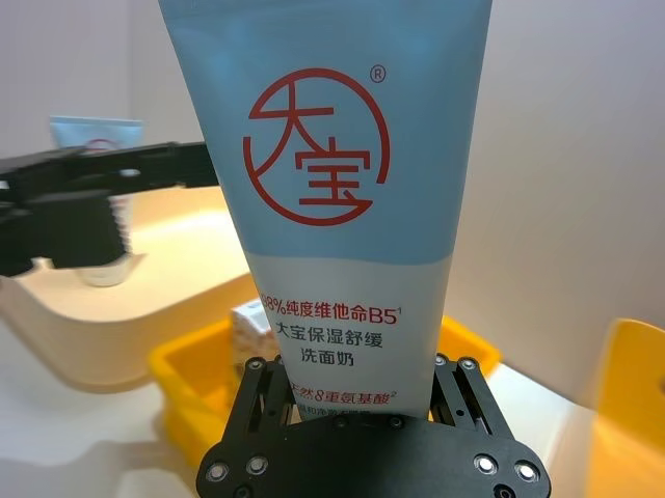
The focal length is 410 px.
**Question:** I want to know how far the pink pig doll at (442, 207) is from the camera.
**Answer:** I don't see any pink pig doll in this image.

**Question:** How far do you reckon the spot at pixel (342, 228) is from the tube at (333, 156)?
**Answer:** About 0.018 m, straight-line.

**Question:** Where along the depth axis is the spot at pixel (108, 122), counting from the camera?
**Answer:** The depth is 0.389 m.

